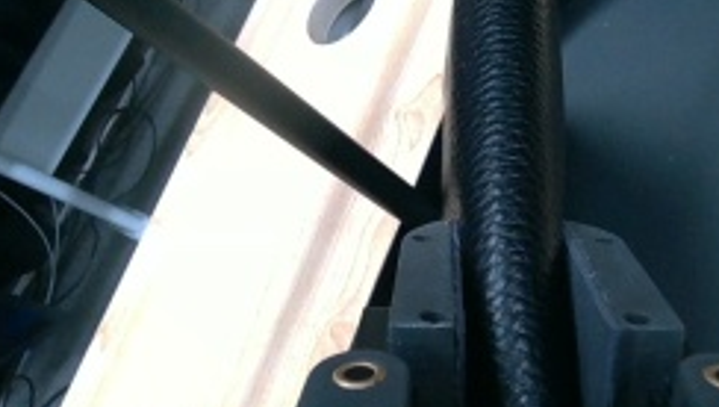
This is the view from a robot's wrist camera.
Taking depth into account, what's the distance between the point at (269, 367) and the black braided rod at (499, 107)? (in centimetres) Answer in a sentence.
distance from the point at (269, 367) to the black braided rod at (499, 107) is roughly 19.7 centimetres

Distance of the point at (269, 367) from the lens? (in centimetres) Answer in a sentence.
Measured from the camera, the point at (269, 367) is 28.4 centimetres away.

distance camera the black braided rod at (499, 107)
(in centimetres) Answer in a sentence.
The depth of the black braided rod at (499, 107) is 12.1 centimetres.

how far apart the point at (19, 322) and the point at (579, 33)
(in centimetres) Answer in a sentence.
The distance from the point at (19, 322) to the point at (579, 33) is 150.3 centimetres.

Are the camera and the point at (269, 243) separated by more than 20 centimetres?
Yes

What's the camera's distance to the point at (278, 113)? (in centimetres) Answer in a sentence.
Looking through the camera, the point at (278, 113) is about 16.9 centimetres away.

